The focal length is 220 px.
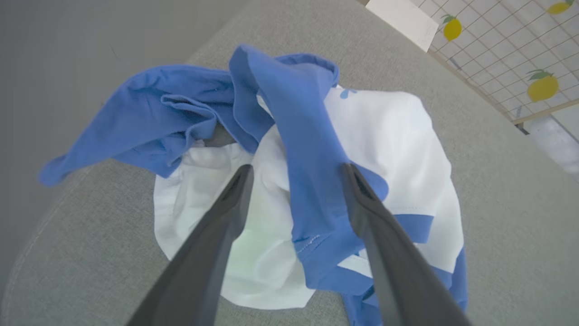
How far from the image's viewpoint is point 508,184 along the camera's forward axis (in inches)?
9.77

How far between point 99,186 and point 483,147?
39.8 cm

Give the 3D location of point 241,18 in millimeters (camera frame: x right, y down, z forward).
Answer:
(-52, -158, 255)

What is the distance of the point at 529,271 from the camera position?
221mm

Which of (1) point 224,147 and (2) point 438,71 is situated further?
(2) point 438,71

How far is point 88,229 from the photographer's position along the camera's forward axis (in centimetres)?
17.3

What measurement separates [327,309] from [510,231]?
0.22 metres

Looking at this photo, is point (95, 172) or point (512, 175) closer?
point (95, 172)

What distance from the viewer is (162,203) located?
183 mm

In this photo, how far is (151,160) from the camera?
7.13 inches

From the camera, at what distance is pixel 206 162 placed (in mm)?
189

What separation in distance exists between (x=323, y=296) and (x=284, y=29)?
27.5cm

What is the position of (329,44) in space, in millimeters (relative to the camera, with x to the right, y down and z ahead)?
(49, -128, 257)

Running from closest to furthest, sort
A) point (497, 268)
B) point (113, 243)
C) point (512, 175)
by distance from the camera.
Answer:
point (113, 243), point (497, 268), point (512, 175)

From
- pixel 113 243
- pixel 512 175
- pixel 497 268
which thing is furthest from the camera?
pixel 512 175

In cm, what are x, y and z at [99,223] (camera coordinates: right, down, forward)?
(-15.1, 5.5, 17.6)

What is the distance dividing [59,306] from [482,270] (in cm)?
36.5

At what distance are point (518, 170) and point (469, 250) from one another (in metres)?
0.13

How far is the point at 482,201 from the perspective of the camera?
9.13 inches

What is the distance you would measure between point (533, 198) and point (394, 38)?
259 mm

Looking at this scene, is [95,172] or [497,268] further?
[497,268]

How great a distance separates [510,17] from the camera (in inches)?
20.78

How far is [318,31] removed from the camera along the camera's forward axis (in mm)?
262
